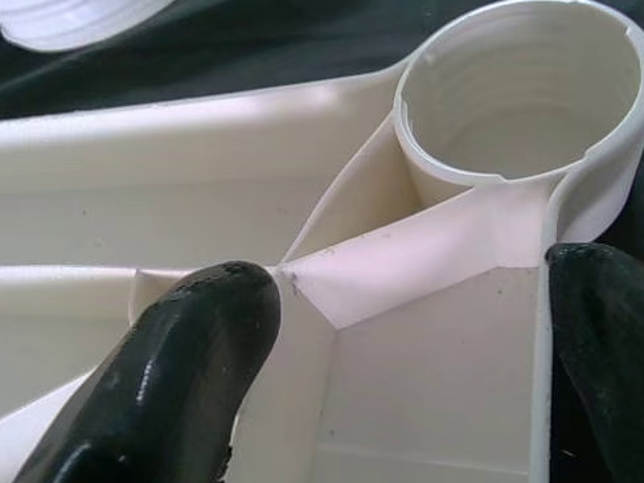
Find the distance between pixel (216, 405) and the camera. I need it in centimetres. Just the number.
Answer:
7.4
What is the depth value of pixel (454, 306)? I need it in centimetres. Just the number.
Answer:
14.9
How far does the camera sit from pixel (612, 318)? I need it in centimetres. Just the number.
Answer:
7.4
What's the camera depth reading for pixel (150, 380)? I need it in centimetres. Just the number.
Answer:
6.4
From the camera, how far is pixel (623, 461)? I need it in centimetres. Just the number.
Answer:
6.9
